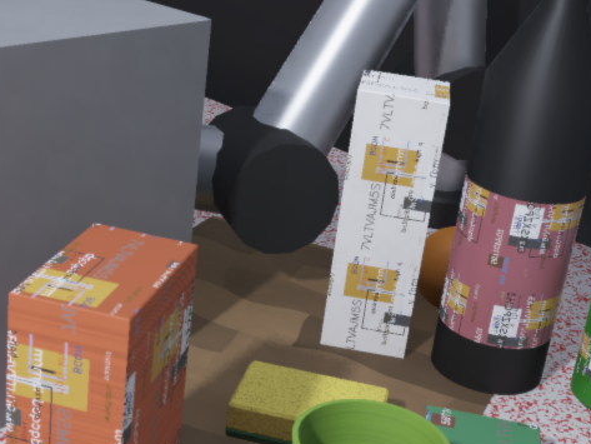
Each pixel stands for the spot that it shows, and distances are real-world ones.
Q1. Can you estimate how far pixel column 305, row 239 is from pixel column 210, row 111?
A1. 22.7 inches.

Q2. camera to pixel column 312, row 139 distance pls
A2. 35.2 inches.

Q3. Range to pixel column 210, row 111?
A3. 56.2 inches.

Q4. distance from camera to pixel column 351, row 98?
A4. 36.3 inches.

Q5. Compute the norm of the vector from pixel column 351, row 98 to pixel column 330, row 244.
A5. 7.2 inches.

Q6. Which is further off, pixel column 312, row 93 or pixel column 429, row 24?
A6. Pixel column 429, row 24.

Q7. Can you tell me whether pixel column 305, row 239 or pixel column 330, row 244 is closer to the camera?
A7. Pixel column 305, row 239.

